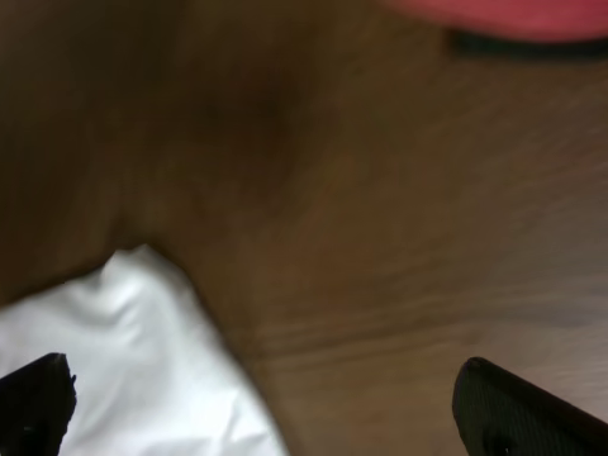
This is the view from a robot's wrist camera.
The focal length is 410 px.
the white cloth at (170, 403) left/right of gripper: Left
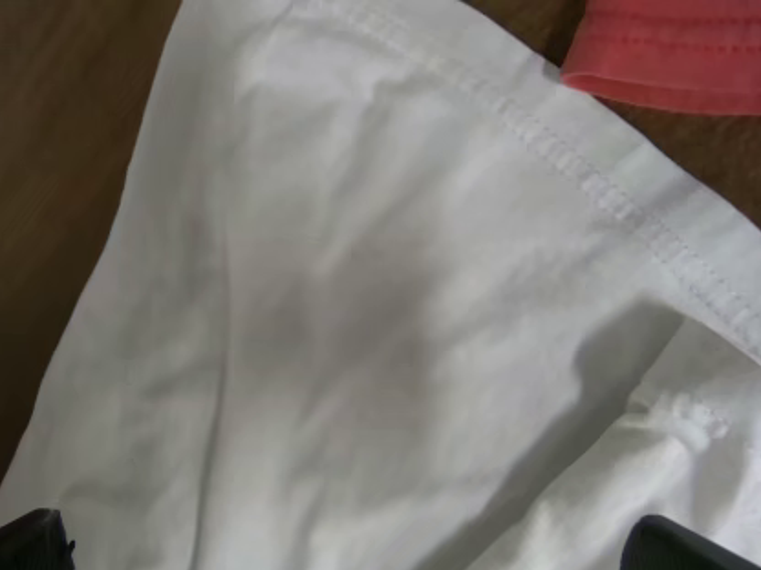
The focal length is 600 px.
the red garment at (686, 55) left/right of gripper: Right
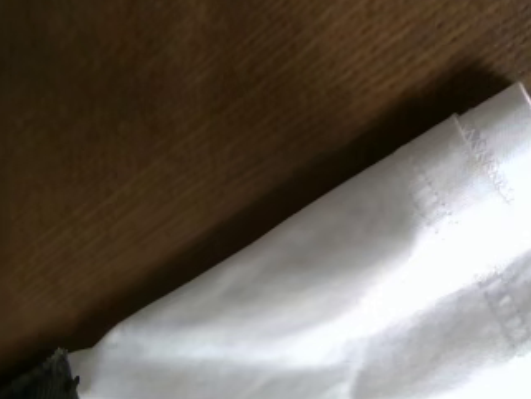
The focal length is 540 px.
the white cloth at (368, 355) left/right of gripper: Right
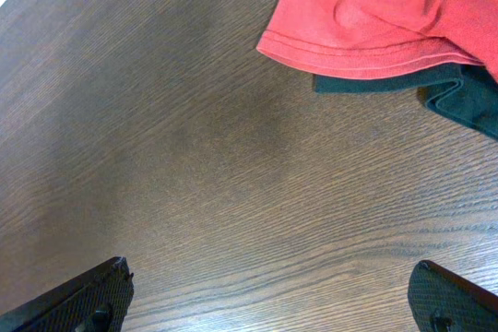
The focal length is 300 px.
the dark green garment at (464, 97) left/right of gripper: Right
